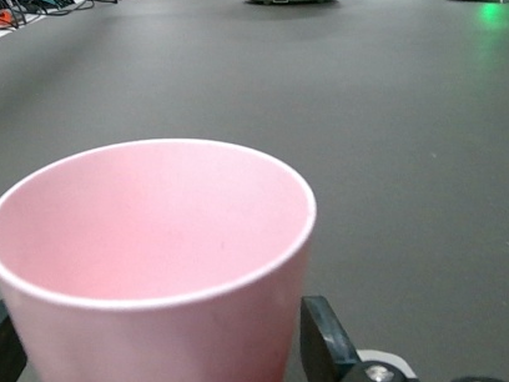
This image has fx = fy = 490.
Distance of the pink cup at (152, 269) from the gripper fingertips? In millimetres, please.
Around 25 mm.
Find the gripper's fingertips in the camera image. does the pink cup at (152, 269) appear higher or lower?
Higher.
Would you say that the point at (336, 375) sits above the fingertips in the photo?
No.
